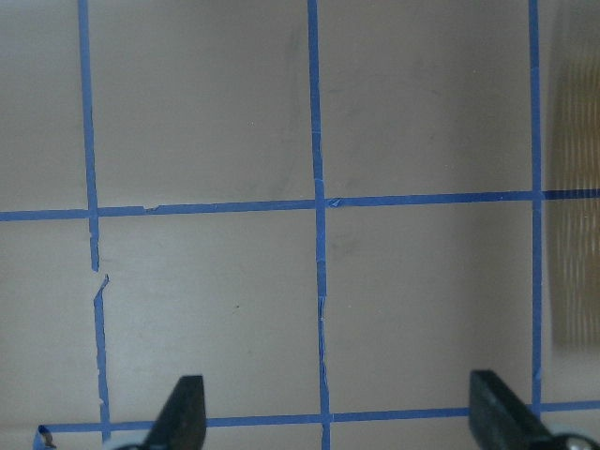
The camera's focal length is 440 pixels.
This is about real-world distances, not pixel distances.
dist the point at (7, 144) to the point at (112, 381)	0.281 metres.
the point at (7, 144) z distance from camera	0.467 metres.
the point at (112, 381) observed depth	0.484 metres.
the point at (309, 337) depth	0.484 metres.
estimated depth of the point at (110, 35)	0.461 metres.
the point at (130, 298) to the point at (110, 35) dist	0.283 metres.
the point at (13, 246) camera depth	0.473 metres.
